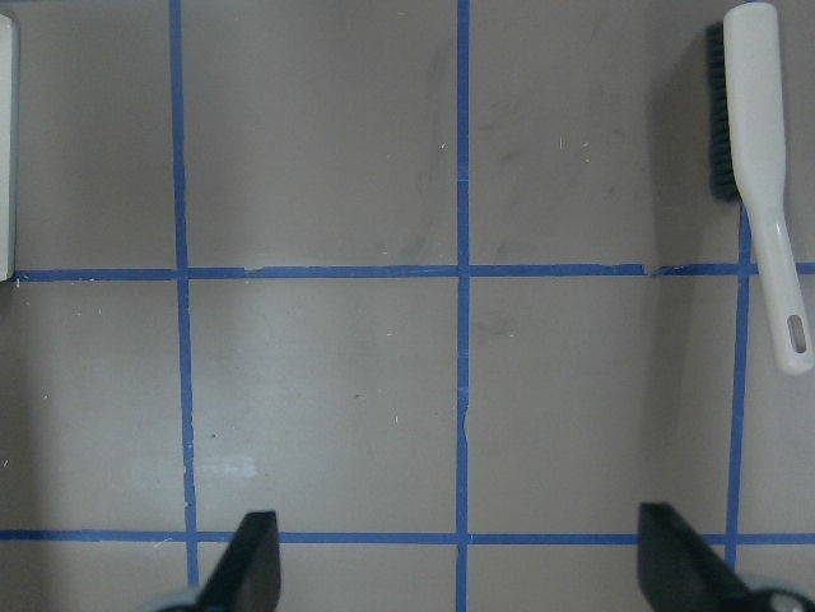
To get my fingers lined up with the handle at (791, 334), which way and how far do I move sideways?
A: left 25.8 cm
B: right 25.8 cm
B
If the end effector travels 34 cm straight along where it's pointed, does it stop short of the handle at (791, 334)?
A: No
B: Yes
A
